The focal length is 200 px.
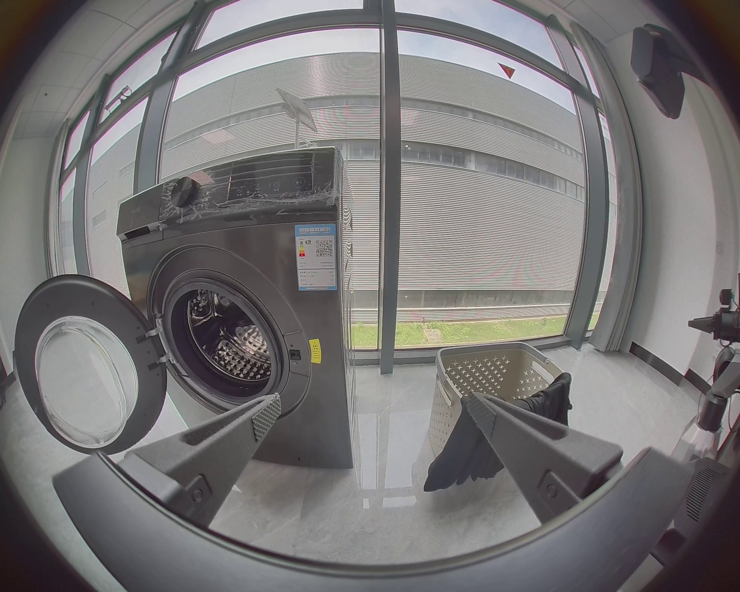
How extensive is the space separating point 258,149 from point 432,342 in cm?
142.1

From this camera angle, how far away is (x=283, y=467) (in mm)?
493

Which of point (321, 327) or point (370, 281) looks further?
point (370, 281)

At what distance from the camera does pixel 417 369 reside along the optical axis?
1.038 m

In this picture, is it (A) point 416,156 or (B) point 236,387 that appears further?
(A) point 416,156

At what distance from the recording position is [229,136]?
744 millimetres

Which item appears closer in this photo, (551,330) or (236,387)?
(236,387)

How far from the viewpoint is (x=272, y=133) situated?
2.503 ft

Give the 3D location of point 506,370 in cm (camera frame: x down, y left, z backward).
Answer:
(27.7, -50.7, -62.6)

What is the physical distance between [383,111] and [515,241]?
3.173 ft

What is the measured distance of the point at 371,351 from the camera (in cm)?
111.4

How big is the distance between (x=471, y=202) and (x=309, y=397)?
1.084m

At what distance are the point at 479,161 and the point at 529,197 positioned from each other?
38.4 cm

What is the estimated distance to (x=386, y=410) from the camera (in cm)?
76.6

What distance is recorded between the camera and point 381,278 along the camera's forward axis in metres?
0.878

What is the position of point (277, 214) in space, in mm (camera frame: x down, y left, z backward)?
(-129, 146, -286)

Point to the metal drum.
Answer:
[232, 347]

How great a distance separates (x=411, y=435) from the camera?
0.643 meters
